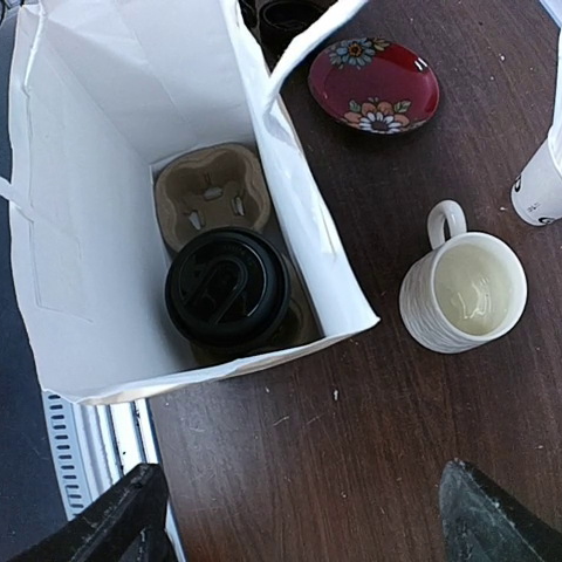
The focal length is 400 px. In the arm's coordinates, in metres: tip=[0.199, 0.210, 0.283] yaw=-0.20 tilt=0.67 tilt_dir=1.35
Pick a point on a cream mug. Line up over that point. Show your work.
Cream mug: at (464, 293)
Where the gripper would land: (300, 412)
Gap right in the image: about 0.167 m
Gap up in the image: about 0.107 m
Image right, in the arm's axes = (cos(yaw), sin(yaw)) = (cos(-0.20), sin(-0.20)) = (0.980, -0.199)
Image up, in the arm's axes = (-sin(yaw), cos(yaw)) = (0.199, 0.980)
Move = gap right * image right + gap up * image up = 0.167 * (0.980, -0.199) + 0.107 * (0.199, 0.980) = (0.185, 0.072) m
New position = tip + move = (0.199, 0.210) + (0.185, 0.072) = (0.384, 0.282) m
Length of the move = sqrt(0.185^2 + 0.072^2) = 0.199 m
Lined up before moving (within 0.02 m)? 0.199 >= 0.02, so no
